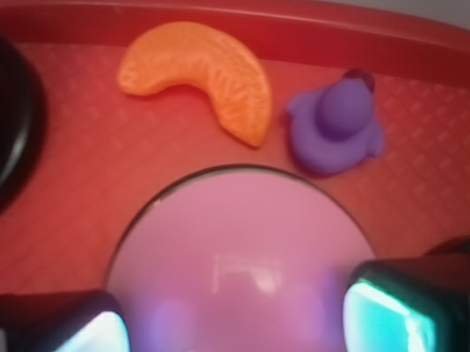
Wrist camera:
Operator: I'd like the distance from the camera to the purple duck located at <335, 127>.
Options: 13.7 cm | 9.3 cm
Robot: 9.3 cm
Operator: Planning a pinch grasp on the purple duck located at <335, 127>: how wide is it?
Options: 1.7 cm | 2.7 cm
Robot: 2.7 cm
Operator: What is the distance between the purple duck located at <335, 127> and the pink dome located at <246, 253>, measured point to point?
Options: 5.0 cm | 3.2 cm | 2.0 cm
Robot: 5.0 cm
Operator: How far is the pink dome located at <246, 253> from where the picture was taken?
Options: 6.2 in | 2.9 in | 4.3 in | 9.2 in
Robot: 2.9 in
